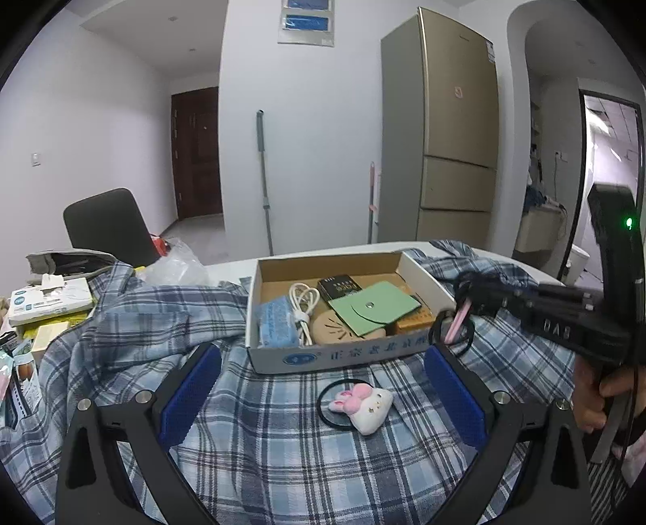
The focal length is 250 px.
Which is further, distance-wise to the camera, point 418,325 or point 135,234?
point 135,234

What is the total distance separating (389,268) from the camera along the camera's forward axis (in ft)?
1.33

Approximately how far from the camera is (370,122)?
4.122 ft

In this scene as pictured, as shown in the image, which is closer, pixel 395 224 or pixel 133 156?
pixel 395 224

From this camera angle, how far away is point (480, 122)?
0.88 meters

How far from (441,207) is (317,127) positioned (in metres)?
0.79

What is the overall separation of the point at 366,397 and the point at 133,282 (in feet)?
1.22

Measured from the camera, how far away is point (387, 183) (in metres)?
1.36

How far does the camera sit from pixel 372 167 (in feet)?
3.57

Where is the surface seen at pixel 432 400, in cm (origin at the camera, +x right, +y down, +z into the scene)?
(10.2, 11.9, 19.3)

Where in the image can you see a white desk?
(323,252)

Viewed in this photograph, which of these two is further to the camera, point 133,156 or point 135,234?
point 133,156

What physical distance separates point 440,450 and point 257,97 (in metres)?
1.49

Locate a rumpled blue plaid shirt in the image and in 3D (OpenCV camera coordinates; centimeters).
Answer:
(262,436), at (-4.9, 13.3, 16.6)

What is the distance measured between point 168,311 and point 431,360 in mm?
264

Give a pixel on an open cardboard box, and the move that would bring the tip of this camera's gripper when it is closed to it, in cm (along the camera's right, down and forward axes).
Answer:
(343, 355), offset (2.0, 4.4, 9.5)

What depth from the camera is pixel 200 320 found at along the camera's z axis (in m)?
0.26

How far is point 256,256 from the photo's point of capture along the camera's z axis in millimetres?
1464

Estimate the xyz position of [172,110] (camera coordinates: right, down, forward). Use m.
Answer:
(-2.370, -2.556, 2.735)

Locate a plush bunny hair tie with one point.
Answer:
(363,402)

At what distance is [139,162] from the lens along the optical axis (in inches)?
83.24
